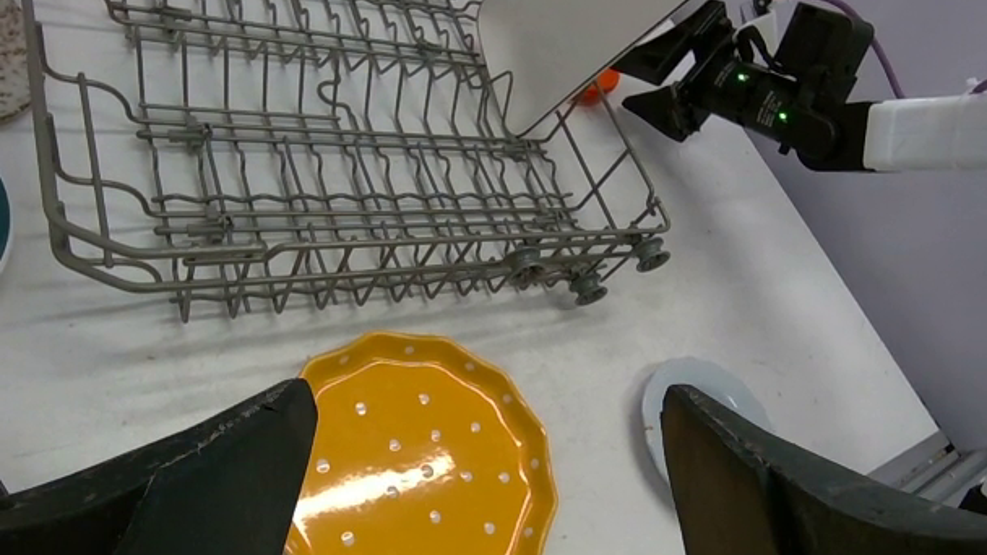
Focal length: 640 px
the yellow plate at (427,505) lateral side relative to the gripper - Left.
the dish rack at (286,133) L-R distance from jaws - 6.9 in left.
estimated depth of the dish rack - 20.1 in.
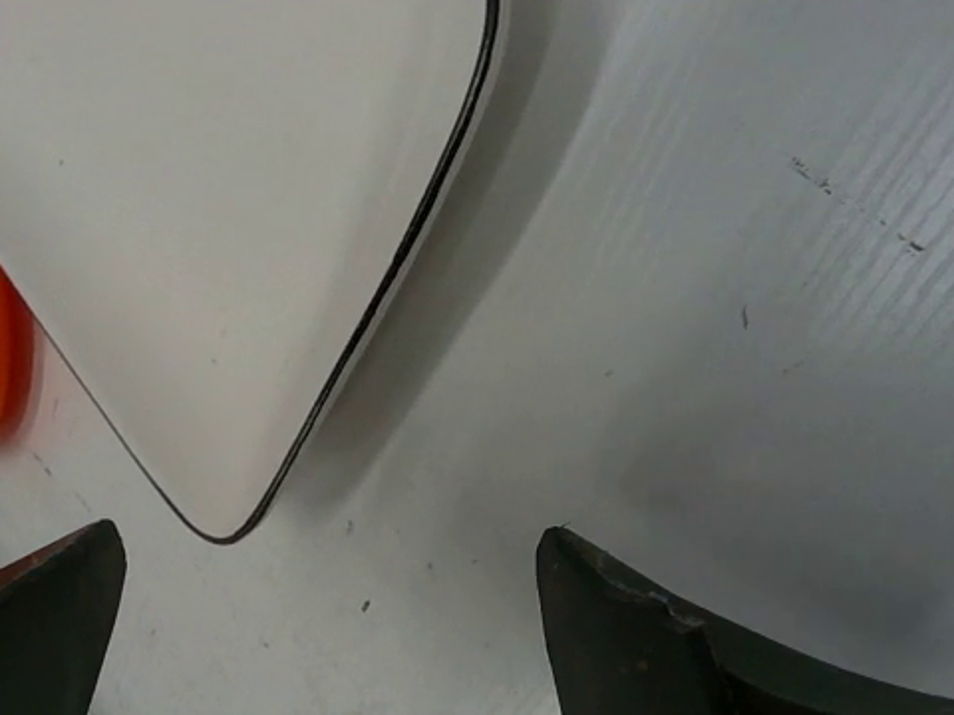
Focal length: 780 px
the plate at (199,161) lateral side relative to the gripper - Left.
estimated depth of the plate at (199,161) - 8.7 in.
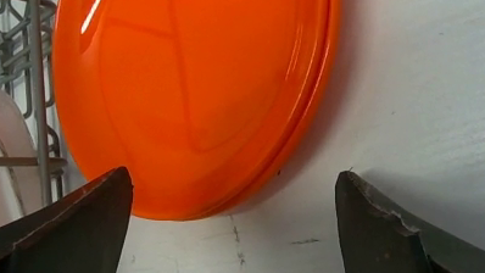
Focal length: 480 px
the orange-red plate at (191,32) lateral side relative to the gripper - Left.
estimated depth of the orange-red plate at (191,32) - 7.6 in.
